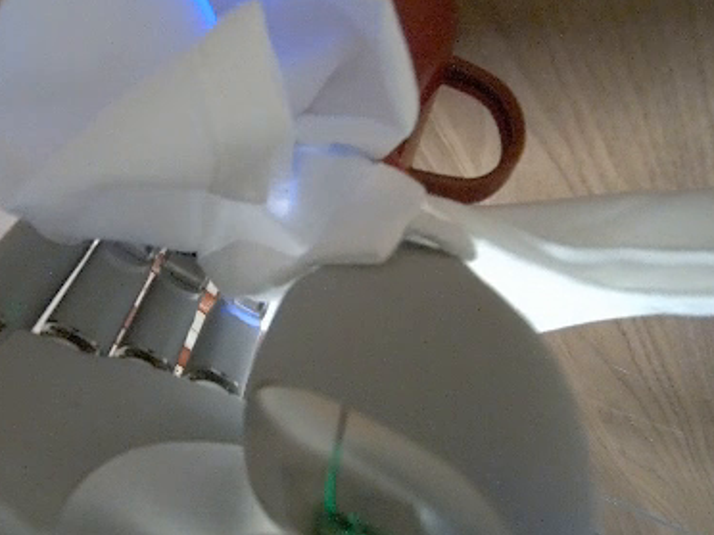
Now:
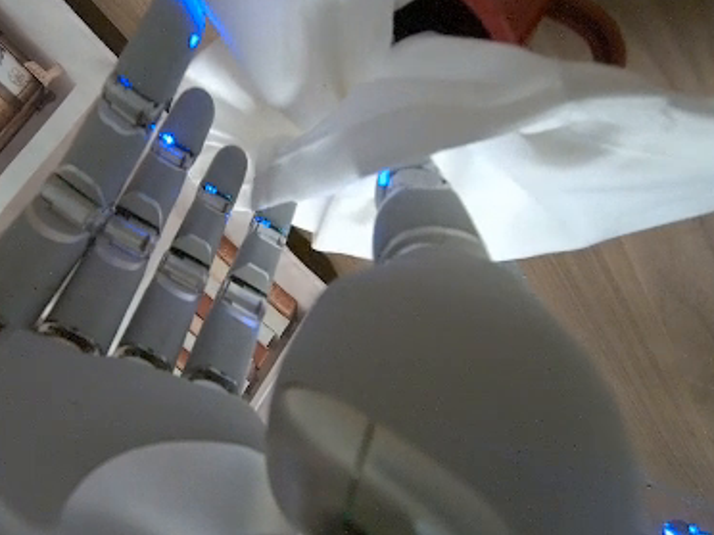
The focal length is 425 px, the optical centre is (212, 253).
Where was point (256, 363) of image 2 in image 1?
hidden
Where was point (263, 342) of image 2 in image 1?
hidden
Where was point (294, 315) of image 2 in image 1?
hidden
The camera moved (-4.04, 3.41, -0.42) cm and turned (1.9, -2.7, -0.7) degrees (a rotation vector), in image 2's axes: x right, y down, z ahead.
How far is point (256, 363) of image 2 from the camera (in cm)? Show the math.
In image 1: hidden, so can't triangulate
Depth by eye ≈ 46.4 cm
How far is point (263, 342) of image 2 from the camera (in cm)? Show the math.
In image 1: hidden, so can't triangulate
Depth by eye ≈ 46.6 cm
